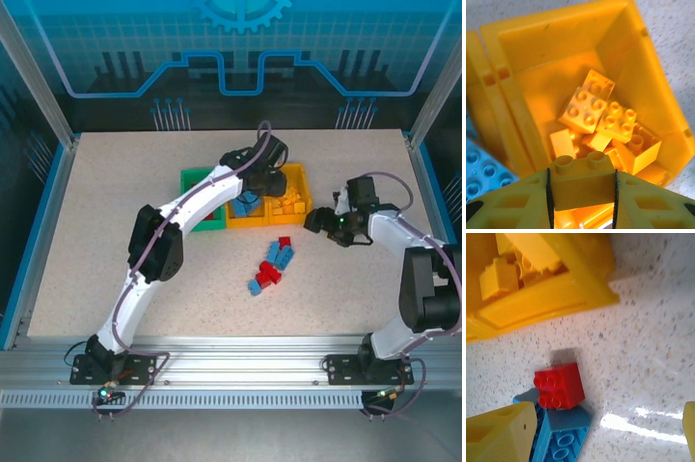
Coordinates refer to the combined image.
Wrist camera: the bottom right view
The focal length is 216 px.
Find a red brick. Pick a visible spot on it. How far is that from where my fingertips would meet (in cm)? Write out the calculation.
Where the fingertips would meet: pixel (608, 412), depth: about 9.3 cm
Red brick: pixel (558, 385), depth: about 16.3 cm
Forward = object depth - fingertip depth = 16.3 - 9.3 = 7.0 cm
Right of the fingertips: about -3.7 cm
Down from the fingertips: about 0.6 cm
Straight-line distance = sqrt(forward^2 + right^2 + down^2) = sqrt(7.0^2 + (-3.7)^2 + 0.6^2) = 7.9 cm
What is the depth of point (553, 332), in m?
0.185
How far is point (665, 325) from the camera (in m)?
0.134
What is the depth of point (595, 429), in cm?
17.7
